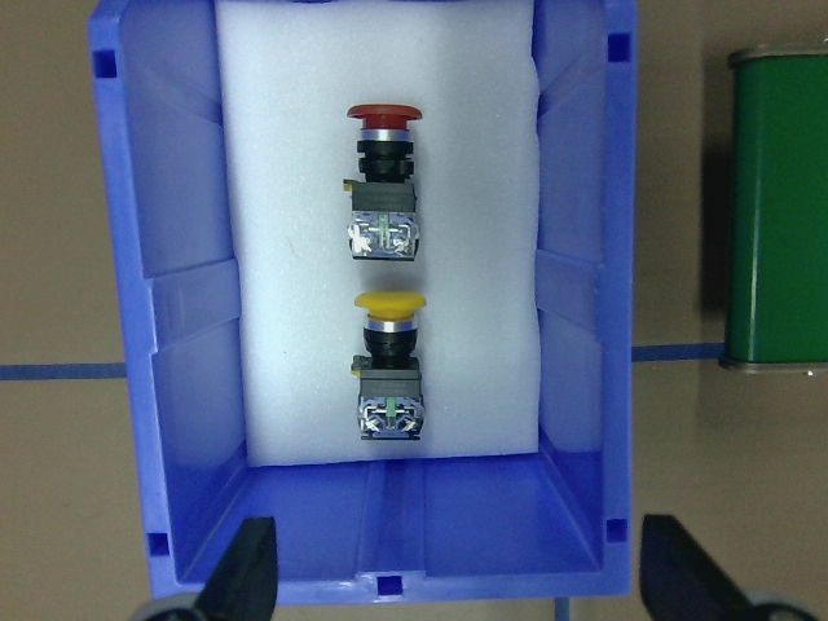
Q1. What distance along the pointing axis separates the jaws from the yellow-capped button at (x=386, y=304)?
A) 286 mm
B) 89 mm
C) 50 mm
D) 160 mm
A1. D

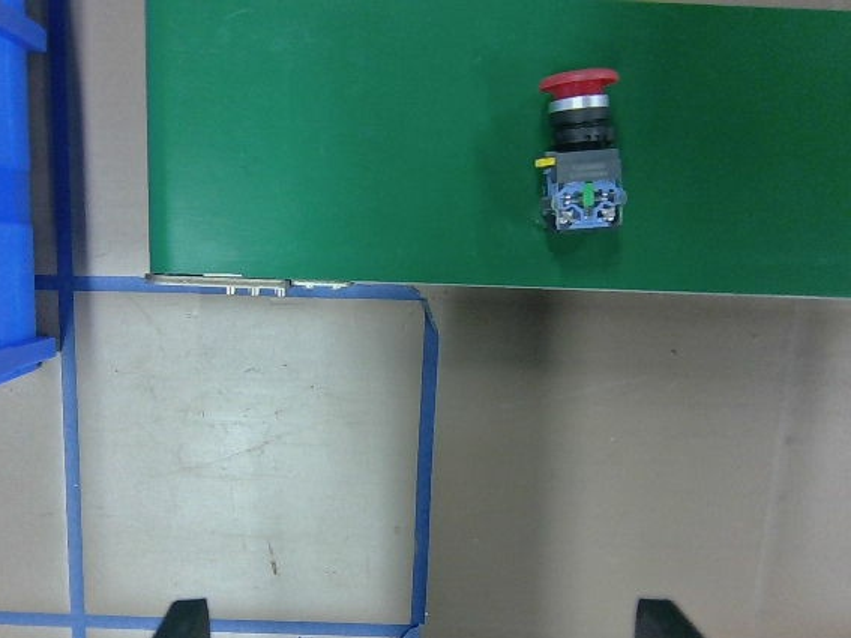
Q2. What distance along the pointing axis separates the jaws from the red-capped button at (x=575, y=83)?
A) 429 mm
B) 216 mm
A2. B

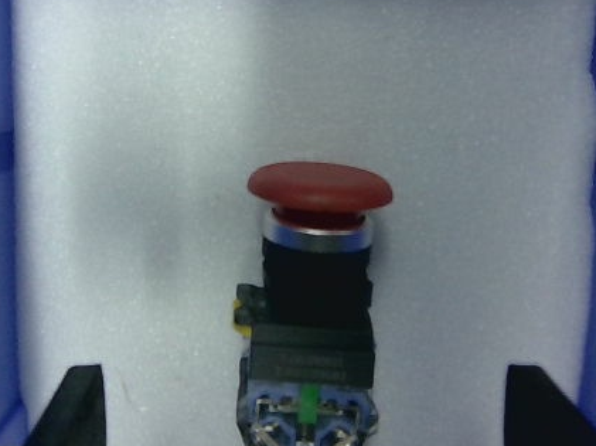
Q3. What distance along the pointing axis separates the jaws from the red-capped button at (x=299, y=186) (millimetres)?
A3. 10 mm

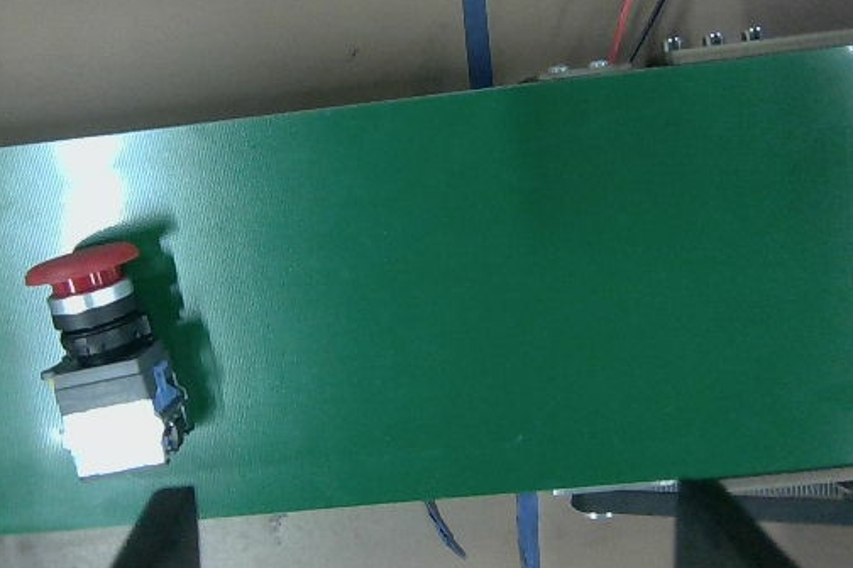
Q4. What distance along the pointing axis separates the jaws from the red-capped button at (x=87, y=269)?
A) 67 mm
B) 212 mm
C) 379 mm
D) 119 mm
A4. D

